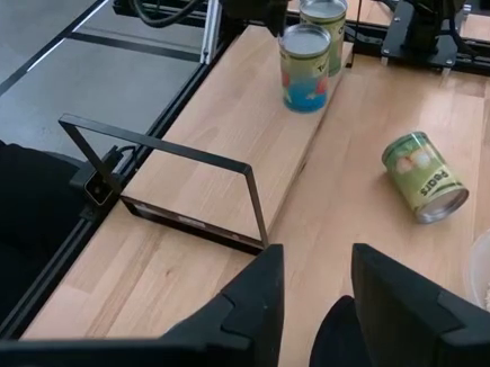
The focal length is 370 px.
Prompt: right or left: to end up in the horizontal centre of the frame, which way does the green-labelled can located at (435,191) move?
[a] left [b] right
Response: [a] left

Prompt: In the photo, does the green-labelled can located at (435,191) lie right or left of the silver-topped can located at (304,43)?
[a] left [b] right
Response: [b] right

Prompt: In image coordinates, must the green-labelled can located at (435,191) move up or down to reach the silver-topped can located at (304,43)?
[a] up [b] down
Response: [a] up

